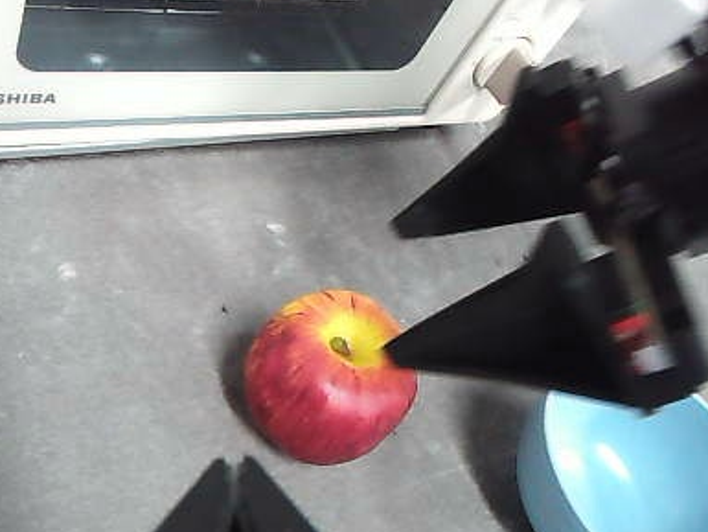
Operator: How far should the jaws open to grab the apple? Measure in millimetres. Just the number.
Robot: 76
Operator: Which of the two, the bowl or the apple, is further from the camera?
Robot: bowl
